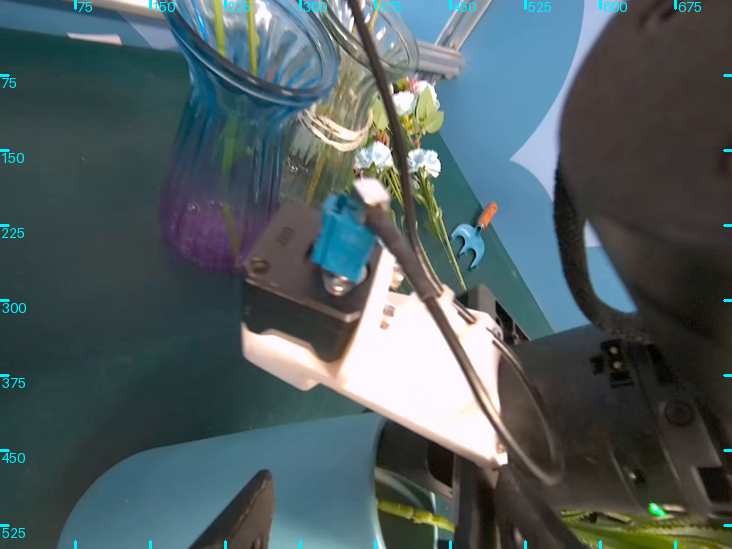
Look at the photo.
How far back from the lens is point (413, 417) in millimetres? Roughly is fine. Around 83 millimetres
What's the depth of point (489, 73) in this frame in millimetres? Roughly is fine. Around 603 millimetres
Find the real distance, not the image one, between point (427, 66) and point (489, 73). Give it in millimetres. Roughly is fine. Around 120 millimetres
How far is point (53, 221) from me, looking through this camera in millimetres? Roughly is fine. Around 289 millimetres
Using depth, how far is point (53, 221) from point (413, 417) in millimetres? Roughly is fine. Around 361 millimetres
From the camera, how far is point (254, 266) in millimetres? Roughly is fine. Around 77 millimetres
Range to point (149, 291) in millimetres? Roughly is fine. Around 299 millimetres
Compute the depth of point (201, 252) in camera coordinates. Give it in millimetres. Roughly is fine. Around 309 millimetres
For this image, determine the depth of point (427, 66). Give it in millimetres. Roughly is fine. Around 618 millimetres
